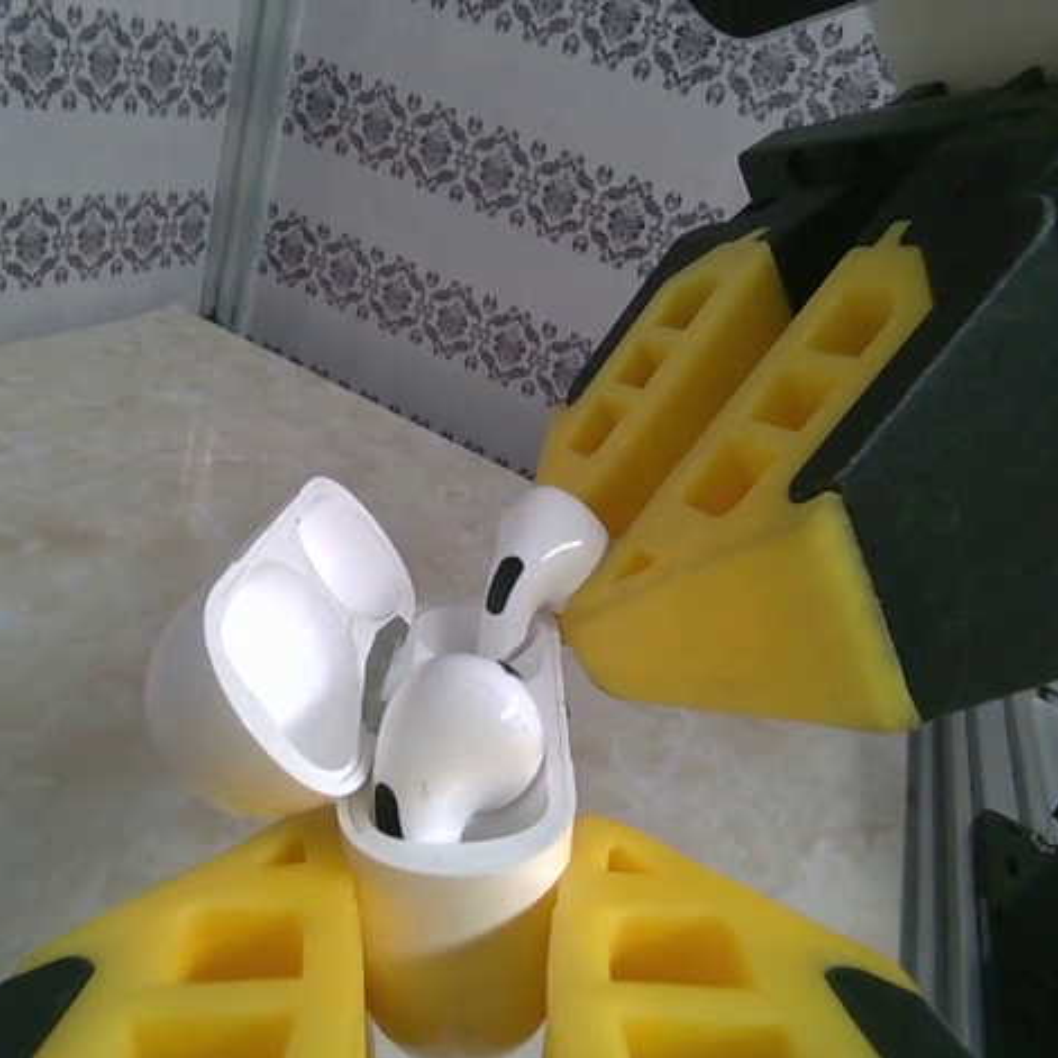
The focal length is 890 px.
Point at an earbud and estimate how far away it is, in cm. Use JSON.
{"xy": [461, 735], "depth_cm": 7.6}
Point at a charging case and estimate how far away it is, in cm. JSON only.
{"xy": [263, 724], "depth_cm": 6.9}
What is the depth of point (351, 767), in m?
0.077
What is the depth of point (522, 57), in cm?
69.3
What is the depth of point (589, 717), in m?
0.503
